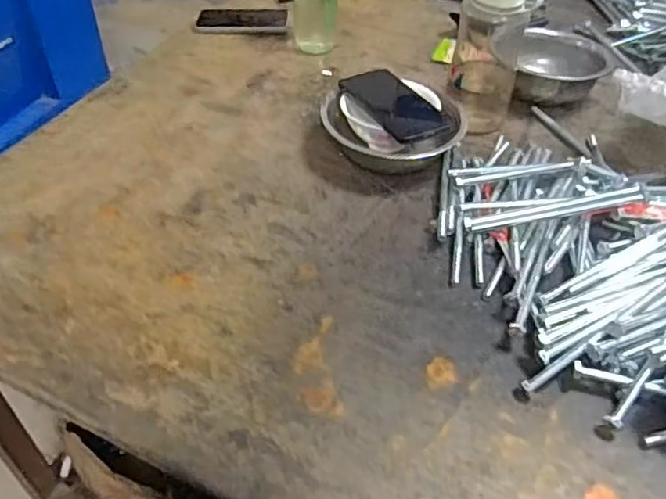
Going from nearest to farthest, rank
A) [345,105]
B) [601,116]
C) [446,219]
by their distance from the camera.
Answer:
[446,219], [345,105], [601,116]

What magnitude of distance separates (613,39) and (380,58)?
0.424m

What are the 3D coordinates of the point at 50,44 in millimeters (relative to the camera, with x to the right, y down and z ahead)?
(-853, -620, 1840)

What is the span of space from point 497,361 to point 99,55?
1.876 meters

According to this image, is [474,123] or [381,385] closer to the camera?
[381,385]

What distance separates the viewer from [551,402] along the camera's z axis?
22.62 inches

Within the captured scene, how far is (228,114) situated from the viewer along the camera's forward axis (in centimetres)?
88.7

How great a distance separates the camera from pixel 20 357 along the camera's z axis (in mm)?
592

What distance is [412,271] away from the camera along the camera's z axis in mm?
682

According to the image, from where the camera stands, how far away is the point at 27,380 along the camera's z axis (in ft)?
1.873

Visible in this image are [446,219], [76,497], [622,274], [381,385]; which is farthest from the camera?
[76,497]

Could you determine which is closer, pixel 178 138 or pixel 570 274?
pixel 570 274

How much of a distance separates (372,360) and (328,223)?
7.75 inches

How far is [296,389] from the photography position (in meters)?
0.574

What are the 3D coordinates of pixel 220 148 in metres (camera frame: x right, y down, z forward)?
(-0.152, -0.138, 0.830)

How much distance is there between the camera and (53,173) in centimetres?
77.8

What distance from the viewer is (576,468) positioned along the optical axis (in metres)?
0.529

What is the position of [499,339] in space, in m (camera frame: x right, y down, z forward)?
(0.167, 0.089, 0.622)

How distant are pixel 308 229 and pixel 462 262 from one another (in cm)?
18.1

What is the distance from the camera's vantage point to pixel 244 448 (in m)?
0.533

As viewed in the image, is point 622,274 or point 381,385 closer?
point 381,385

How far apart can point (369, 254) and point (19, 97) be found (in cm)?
155.6

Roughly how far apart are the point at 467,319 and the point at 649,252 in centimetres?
21.2
